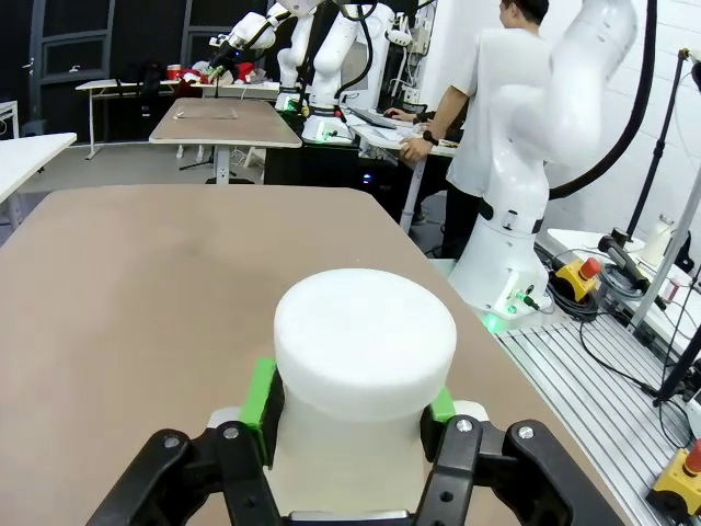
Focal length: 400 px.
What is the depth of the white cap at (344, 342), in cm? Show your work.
True size ~ 4.9 cm
Endpoints: (274, 337), (453, 352)
Size in pixels = sqrt((453 - 274)**2 + (352 - 337)**2) = 180 px
Depth = focal length * true size / size in pixels = 400 * 4.9 / 180 = 10.9 cm
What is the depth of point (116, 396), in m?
0.258
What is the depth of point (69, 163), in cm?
307.8
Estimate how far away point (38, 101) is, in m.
3.176
